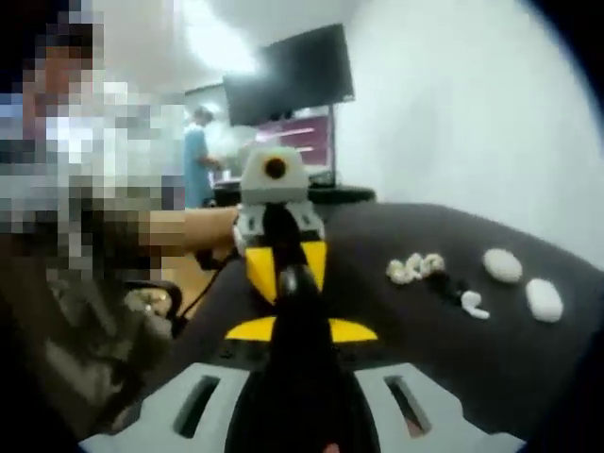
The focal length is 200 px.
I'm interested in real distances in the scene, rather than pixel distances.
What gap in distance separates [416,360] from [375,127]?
4.486ft

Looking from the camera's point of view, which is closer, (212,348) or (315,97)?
(212,348)

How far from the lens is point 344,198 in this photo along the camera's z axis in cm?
131.8

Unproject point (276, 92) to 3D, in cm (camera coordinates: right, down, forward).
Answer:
(-10.6, -56.1, 69.8)

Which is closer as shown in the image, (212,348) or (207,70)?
(212,348)

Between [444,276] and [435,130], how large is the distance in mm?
744

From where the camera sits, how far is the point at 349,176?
6.118 ft

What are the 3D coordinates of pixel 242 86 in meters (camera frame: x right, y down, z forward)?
(-0.293, -0.686, 0.768)

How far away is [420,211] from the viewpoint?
54.0 cm

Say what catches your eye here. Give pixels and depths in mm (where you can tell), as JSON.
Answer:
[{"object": "dark wall screen", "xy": [291, 83], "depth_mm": 648}, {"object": "single earphone", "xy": [474, 303]}]

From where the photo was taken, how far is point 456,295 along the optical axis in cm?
13.6

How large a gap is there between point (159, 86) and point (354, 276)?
357.5cm

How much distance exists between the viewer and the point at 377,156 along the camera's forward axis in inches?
47.48

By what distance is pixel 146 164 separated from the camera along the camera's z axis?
2.07 metres

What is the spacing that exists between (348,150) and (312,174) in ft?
4.21

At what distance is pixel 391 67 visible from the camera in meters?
0.76

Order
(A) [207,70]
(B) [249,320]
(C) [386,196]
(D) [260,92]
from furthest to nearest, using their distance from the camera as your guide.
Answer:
(A) [207,70] → (C) [386,196] → (D) [260,92] → (B) [249,320]

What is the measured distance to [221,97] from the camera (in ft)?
7.00
